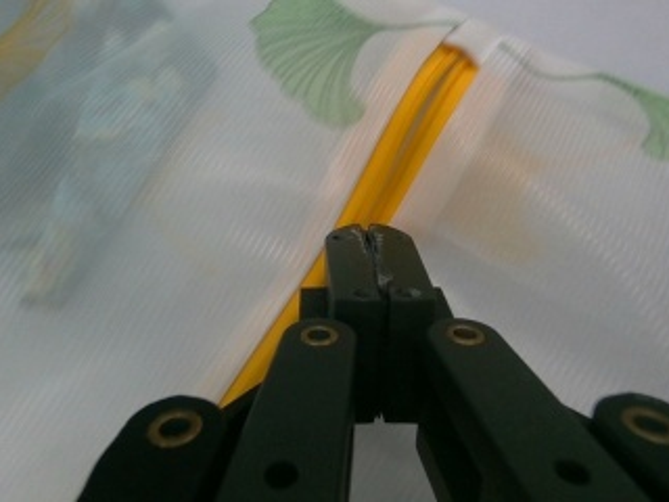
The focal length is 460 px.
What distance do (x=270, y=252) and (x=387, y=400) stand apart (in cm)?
5.1

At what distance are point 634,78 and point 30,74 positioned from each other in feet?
0.63

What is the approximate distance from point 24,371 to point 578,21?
188 millimetres

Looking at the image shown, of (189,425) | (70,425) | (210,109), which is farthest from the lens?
(210,109)

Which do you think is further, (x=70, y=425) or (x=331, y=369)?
(x=70, y=425)

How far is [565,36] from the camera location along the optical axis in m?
0.14

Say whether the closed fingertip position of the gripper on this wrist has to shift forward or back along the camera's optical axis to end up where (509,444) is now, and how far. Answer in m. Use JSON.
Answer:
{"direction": "back", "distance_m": 0.063}

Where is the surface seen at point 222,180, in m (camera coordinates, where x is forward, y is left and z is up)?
(0.131, 0.032, 0.020)

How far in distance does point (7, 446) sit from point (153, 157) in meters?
0.08

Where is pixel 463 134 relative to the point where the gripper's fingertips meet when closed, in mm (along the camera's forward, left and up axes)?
(17, -27, 40)

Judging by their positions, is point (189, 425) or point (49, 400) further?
point (49, 400)

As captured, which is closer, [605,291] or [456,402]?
[456,402]

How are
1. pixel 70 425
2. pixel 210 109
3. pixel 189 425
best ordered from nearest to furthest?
pixel 189 425 → pixel 70 425 → pixel 210 109

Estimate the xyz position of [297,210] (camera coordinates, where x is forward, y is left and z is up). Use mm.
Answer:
(124, 10, 11)

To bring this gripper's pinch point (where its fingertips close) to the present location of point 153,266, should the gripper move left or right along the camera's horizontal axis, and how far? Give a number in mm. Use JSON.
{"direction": "left", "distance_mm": 59}

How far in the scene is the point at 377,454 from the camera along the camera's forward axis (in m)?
0.09

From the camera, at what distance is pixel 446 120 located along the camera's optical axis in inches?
5.16

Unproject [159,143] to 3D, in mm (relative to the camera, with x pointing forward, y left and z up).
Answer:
(137, 53, 32)

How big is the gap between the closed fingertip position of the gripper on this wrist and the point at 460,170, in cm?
4.2

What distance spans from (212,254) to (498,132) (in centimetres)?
8.8

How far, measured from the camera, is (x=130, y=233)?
127 mm

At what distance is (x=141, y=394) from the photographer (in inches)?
4.37

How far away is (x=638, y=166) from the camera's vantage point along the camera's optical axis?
12.4cm

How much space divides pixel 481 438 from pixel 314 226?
2.67 inches

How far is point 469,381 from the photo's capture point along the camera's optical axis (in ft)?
0.20

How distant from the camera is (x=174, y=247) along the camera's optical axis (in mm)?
125

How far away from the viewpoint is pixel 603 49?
0.453 feet
